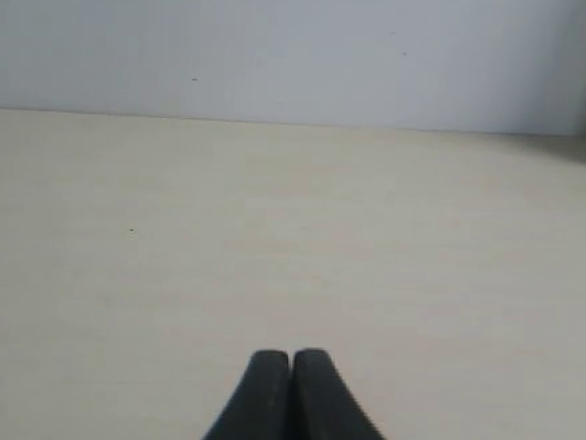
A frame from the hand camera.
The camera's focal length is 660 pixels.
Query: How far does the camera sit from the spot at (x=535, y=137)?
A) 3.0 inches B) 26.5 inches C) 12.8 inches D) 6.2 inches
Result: B
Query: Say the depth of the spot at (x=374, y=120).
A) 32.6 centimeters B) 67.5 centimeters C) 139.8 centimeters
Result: B
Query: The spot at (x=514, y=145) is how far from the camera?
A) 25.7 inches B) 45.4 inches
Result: A
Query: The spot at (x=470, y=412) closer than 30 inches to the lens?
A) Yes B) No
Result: A
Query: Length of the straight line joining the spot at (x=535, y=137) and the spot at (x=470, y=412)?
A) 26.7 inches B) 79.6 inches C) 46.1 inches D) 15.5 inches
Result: D
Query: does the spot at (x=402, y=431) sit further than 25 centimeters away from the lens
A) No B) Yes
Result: B
